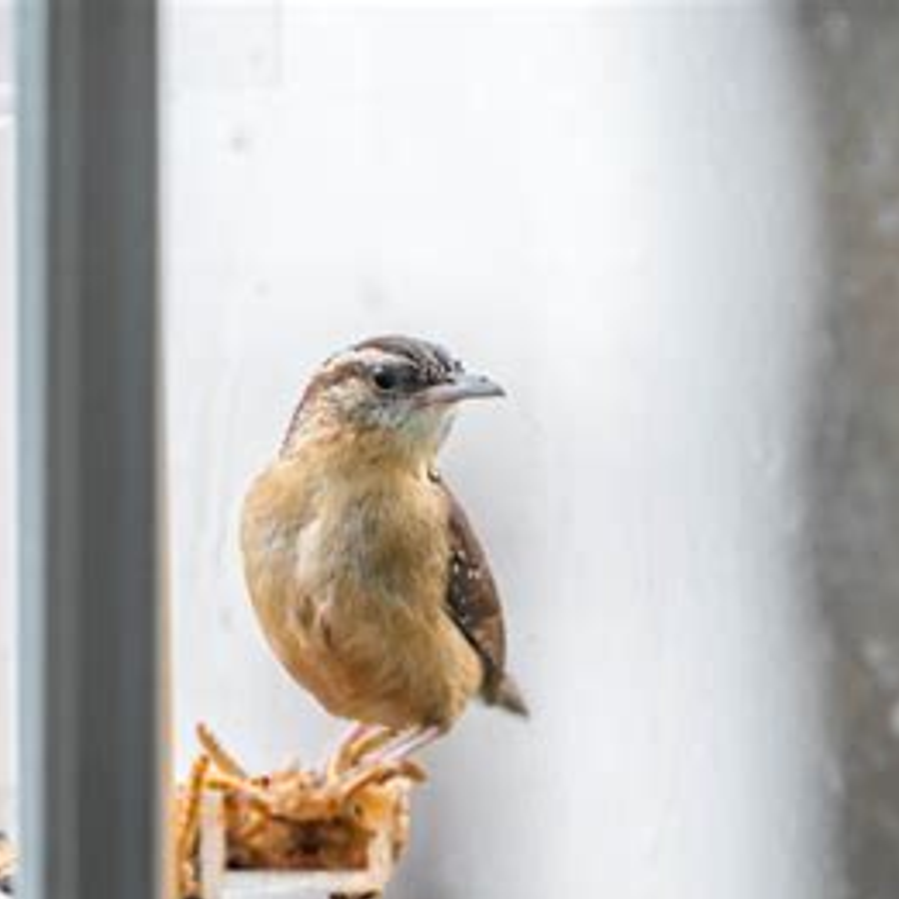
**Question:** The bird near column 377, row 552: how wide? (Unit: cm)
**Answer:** Around 5.4 centimeters

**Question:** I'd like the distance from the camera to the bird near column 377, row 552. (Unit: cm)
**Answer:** Around 86.0 centimeters

